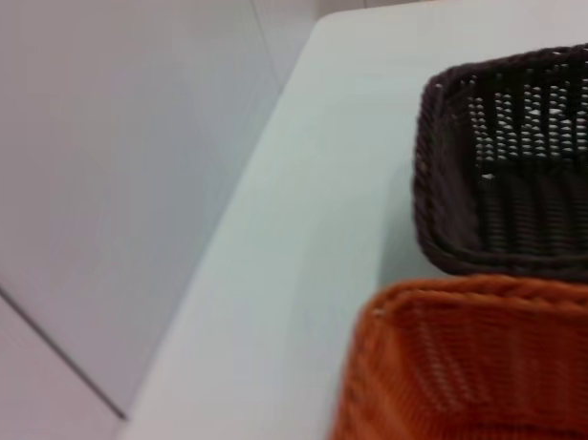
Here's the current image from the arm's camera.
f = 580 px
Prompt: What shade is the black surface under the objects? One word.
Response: White

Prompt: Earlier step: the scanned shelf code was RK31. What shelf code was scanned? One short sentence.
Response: The scanned shelf code was RK31.

Prompt: Between the point at (130, 10) and the point at (192, 10), which is further from where the shot was taken?
Response: point at (192, 10)

Prompt: Is it more than 0.2 m from the camera to the brown basket near (505, 175)?
Response: yes

Prompt: The brown basket near (505, 175) to the point at (3, 368), how far in meters? Leave out the unit.
Response: 0.453

Prompt: What is the direct line distance between the point at (330, 58) and the point at (371, 214) in meters? Leave out the unit.
Response: 0.327

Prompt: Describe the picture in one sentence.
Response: An orange woven basket and a dark brown woven basket sit on a white surface beside a pale panel.

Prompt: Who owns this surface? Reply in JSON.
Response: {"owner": null, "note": "can't tell from the photo"}

